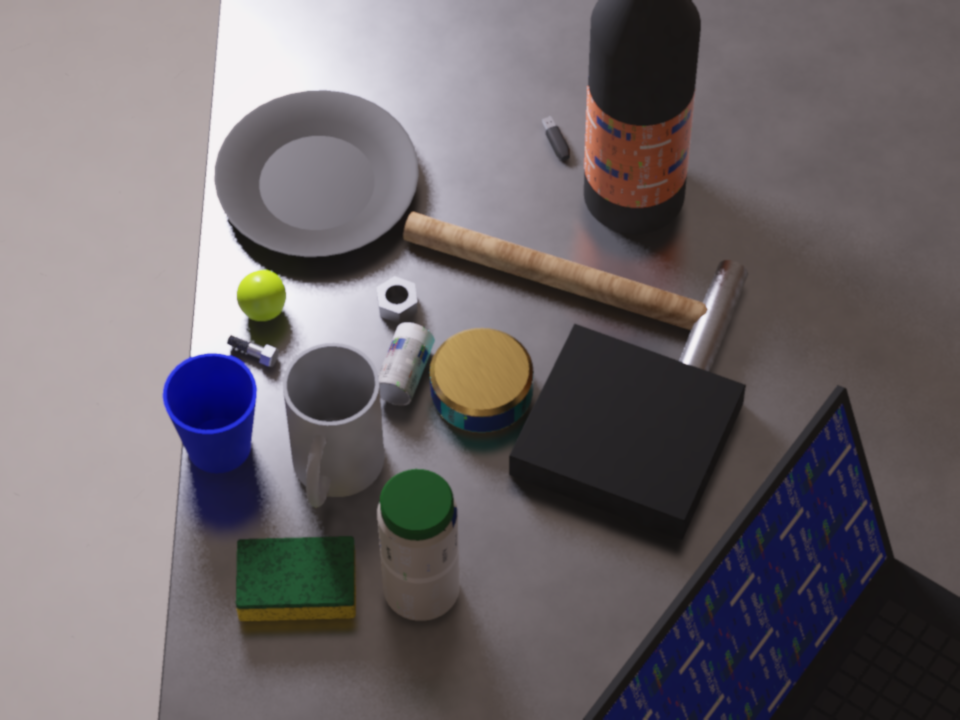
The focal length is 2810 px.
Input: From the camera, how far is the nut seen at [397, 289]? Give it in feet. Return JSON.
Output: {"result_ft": 7.8}
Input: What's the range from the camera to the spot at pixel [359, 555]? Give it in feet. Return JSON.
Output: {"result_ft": 7.4}
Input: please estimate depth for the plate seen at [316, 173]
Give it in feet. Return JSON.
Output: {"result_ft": 8.0}
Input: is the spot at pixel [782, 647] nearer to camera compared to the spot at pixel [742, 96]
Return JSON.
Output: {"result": true}
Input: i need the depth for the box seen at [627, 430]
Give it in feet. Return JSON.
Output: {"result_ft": 7.4}
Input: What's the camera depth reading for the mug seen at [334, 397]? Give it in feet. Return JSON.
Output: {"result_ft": 7.5}
